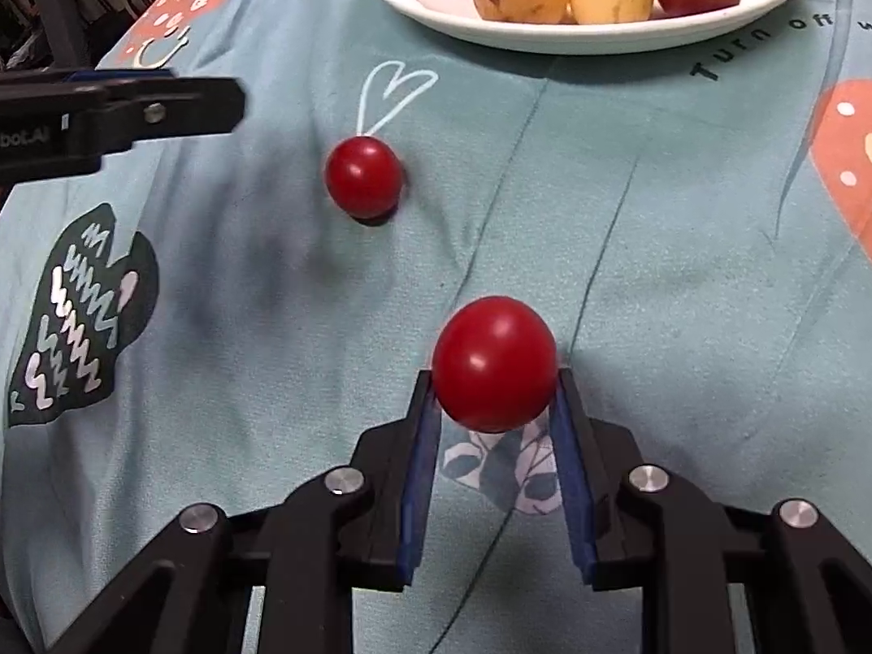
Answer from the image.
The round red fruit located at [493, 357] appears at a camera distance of 10.5 cm.
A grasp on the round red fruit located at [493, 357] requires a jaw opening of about 2.8 cm.
